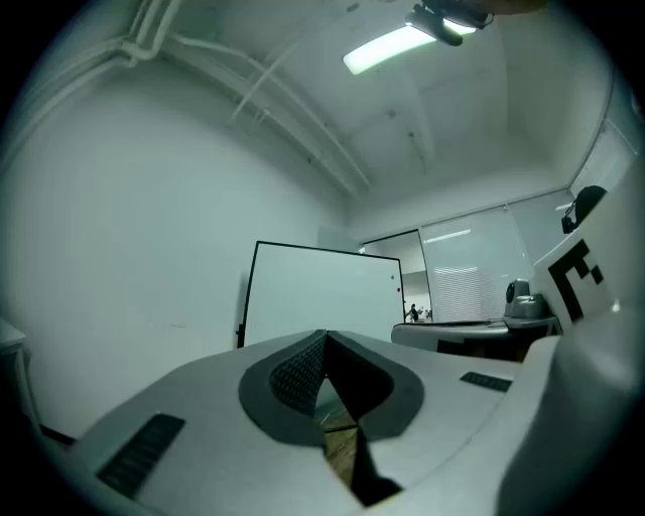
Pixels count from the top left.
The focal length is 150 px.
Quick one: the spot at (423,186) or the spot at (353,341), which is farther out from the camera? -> The spot at (423,186)
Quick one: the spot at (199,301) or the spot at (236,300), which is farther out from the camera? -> The spot at (236,300)
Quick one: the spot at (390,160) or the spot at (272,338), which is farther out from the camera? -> The spot at (390,160)
